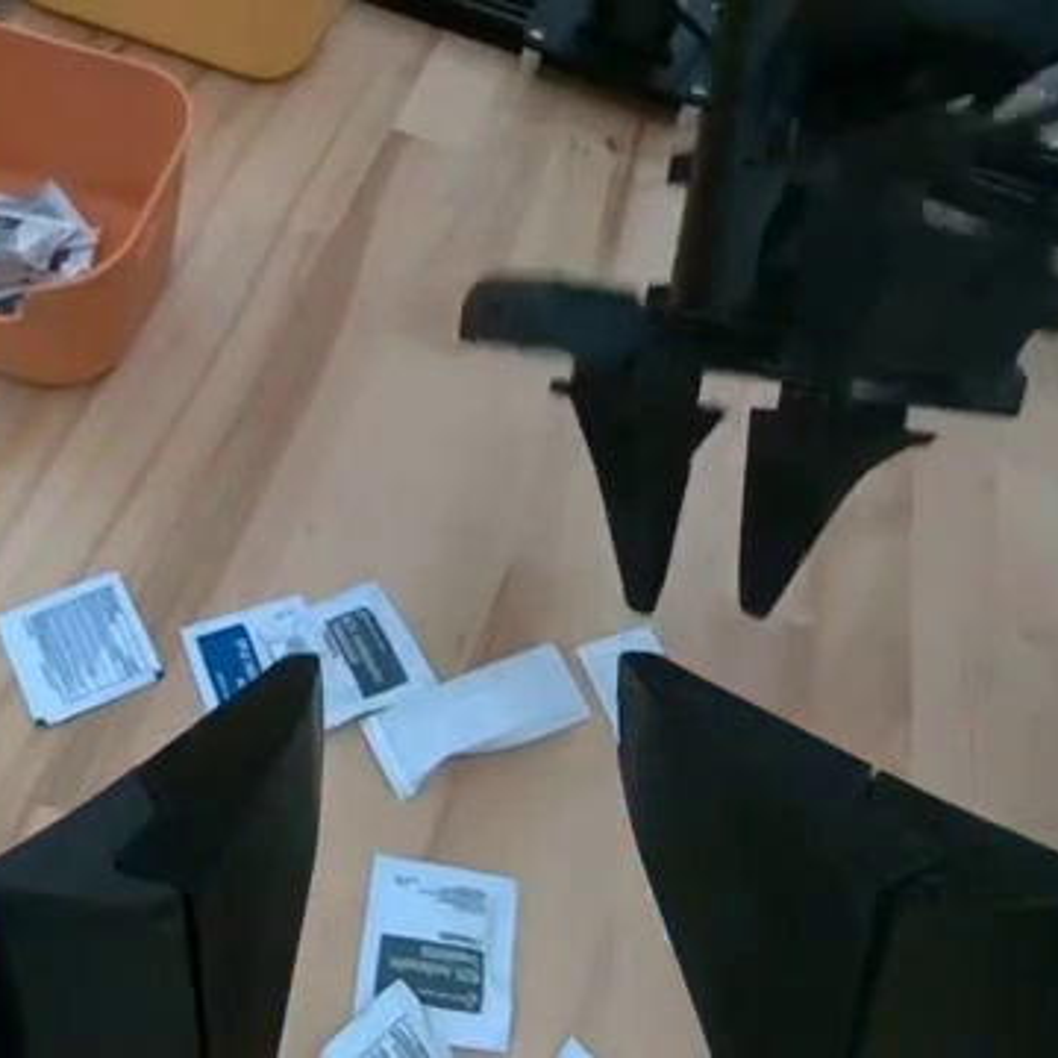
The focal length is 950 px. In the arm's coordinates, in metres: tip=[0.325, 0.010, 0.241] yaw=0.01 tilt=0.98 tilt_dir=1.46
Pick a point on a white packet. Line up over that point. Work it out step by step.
White packet: at (509, 703)
Where the gripper would land: (290, 1034)
Error right in the image ~ 0.079 m
Error up in the image ~ 0.118 m
Image right, in the arm's axes = (cos(yaw), sin(yaw)) = (cos(0.01), sin(0.01)) = (1.000, 0.010)
Image up, in the arm's axes = (-sin(yaw), cos(yaw)) = (-0.010, 1.000)
Move = error right * image right + error up * image up = 0.079 * (1.000, 0.010) + 0.118 * (-0.010, 1.000) = (0.078, 0.119) m
New position = tip + move = (0.325, 0.010) + (0.078, 0.119) = (0.403, 0.129) m
Distance to move = sqrt(0.078**2 + 0.119**2) = 0.142 m
Already lined up (within 0.02 m)? 0.142 >= 0.02, so no
